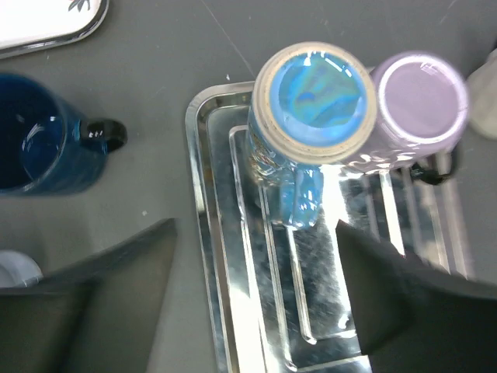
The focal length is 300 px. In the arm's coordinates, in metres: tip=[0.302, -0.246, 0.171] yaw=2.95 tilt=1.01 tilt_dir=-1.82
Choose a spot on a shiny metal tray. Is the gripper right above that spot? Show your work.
Shiny metal tray: at (278, 299)
Where the gripper would land: (242, 228)
Error right in the image ≈ 0.036 m
Error up in the image ≈ -0.068 m
Image right, in the arm's axes = (cos(yaw), sin(yaw)) = (cos(2.95), sin(2.95)) = (-0.982, 0.190)
Image up, in the arm's axes = (-sin(yaw), cos(yaw)) = (-0.190, -0.982)
Move = error right * image right + error up * image up = 0.036 * (-0.982, 0.190) + (-0.068) * (-0.190, -0.982) = (-0.022, 0.074) m
New position = tip + move = (0.302, -0.246) + (-0.022, 0.074) = (0.280, -0.172) m
Length of the move = sqrt((-0.022)^2 + 0.074^2) = 0.077 m
Lined up (within 0.02 m)? 0.077 >= 0.02, so no
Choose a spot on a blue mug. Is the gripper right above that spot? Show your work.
Blue mug: at (313, 110)
Where the gripper would land: (242, 228)
Error right in the image ≈ 0.041 m
Error up in the image ≈ 0.073 m
Image right, in the arm's axes = (cos(yaw), sin(yaw)) = (cos(2.95), sin(2.95)) = (-0.982, 0.190)
Image up, in the arm's axes = (-sin(yaw), cos(yaw)) = (-0.190, -0.982)
Move = error right * image right + error up * image up = 0.041 * (-0.982, 0.190) + 0.073 * (-0.190, -0.982) = (-0.054, -0.064) m
New position = tip + move = (0.302, -0.246) + (-0.054, -0.064) = (0.248, -0.310) m
Length of the move = sqrt((-0.054)^2 + (-0.064)^2) = 0.084 m
Lined up (within 0.02 m)? 0.084 >= 0.02, so no
